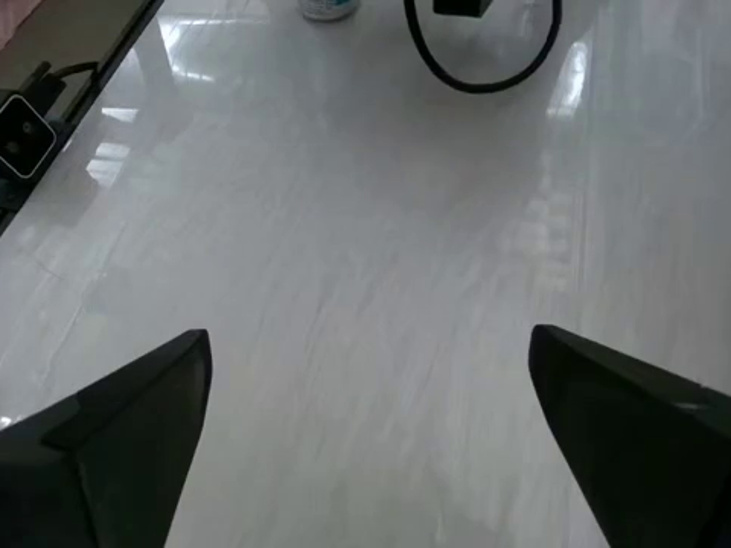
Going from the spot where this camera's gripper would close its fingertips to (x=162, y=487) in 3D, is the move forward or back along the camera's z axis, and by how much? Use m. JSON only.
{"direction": "back", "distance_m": 0.032}

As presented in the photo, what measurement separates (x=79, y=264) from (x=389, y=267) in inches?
7.90

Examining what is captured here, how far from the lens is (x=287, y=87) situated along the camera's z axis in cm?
36.8

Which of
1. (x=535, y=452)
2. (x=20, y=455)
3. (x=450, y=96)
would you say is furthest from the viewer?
(x=450, y=96)

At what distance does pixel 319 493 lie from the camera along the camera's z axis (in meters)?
0.237

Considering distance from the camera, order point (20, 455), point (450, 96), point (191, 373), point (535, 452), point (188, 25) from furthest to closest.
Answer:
point (188, 25), point (450, 96), point (535, 452), point (191, 373), point (20, 455)

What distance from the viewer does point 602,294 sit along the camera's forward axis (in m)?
0.276

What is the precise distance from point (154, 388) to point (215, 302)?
0.222 meters

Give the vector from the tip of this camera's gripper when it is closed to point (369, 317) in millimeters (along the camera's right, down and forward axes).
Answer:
(1, 6, 168)

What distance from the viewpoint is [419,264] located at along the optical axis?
291 millimetres

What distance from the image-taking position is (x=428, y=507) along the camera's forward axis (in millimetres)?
232

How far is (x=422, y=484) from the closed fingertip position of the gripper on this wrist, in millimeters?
153

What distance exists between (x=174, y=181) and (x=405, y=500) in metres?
0.250

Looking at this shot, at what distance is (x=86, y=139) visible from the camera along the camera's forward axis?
1.179 ft

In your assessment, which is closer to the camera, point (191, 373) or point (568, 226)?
point (191, 373)

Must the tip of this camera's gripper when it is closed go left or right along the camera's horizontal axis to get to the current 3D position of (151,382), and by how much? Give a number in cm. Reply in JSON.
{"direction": "left", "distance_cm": 3.4}

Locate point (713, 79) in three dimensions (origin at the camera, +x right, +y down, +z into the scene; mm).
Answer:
(228, -128, 341)

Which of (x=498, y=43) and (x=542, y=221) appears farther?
(x=498, y=43)

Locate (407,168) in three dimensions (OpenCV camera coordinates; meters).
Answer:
(0.027, -0.069, 0.325)

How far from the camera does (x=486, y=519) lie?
8.99 inches

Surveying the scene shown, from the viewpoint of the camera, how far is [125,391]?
70 mm

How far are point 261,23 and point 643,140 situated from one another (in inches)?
11.92

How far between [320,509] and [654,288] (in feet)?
0.683

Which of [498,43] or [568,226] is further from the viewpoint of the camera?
[498,43]

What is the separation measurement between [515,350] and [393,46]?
0.824 feet

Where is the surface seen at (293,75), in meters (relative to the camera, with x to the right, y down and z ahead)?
(-0.056, -0.153, 0.374)

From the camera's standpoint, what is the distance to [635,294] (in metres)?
0.275
